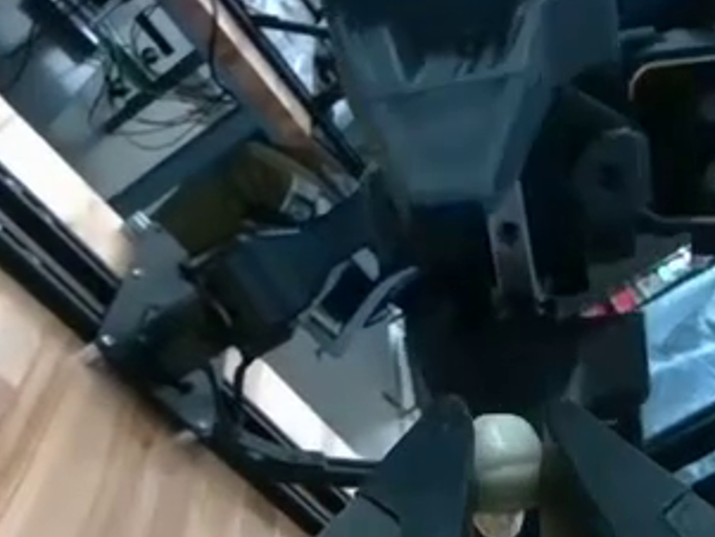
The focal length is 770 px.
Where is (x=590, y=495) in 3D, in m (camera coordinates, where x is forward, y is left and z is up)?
(0.073, -0.023, -0.022)

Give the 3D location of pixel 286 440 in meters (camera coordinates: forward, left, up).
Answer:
(0.760, 0.069, -0.170)

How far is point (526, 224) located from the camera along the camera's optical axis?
0.639ft

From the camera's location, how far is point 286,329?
61.9cm

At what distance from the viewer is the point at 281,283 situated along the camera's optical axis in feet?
2.003

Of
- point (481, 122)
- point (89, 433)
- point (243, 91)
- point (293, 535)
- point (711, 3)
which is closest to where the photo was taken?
point (481, 122)

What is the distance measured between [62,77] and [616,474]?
2799 mm

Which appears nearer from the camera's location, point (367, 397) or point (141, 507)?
point (141, 507)

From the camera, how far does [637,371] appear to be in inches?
8.10

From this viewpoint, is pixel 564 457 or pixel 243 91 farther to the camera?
pixel 243 91

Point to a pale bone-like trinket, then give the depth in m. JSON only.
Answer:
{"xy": [502, 469], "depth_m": 0.092}

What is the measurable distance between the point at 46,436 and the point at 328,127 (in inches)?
51.86

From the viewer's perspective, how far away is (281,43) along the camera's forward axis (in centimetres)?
180.2

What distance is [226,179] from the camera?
5.734 ft

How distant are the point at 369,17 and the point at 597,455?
118mm

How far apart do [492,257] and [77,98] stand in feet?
8.956

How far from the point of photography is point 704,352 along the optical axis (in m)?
2.723

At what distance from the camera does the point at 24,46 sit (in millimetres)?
2537
